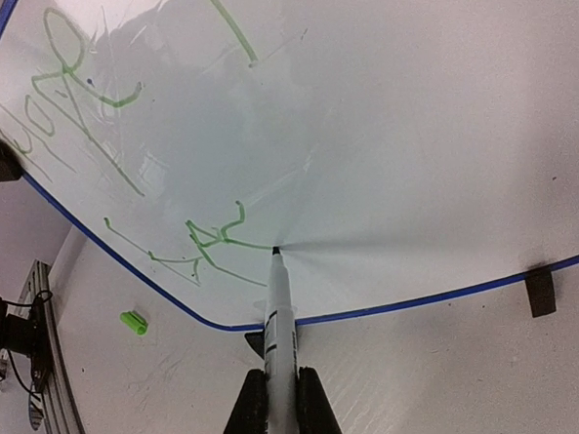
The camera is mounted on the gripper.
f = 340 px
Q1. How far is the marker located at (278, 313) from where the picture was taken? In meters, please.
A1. about 0.110 m

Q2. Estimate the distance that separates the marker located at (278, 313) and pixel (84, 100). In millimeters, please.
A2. about 102 mm

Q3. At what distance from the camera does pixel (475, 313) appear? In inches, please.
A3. about 6.0 in

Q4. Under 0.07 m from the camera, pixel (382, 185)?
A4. nope

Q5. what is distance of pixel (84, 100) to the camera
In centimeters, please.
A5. about 10.1 cm

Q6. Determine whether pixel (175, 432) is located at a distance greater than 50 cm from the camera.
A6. nope

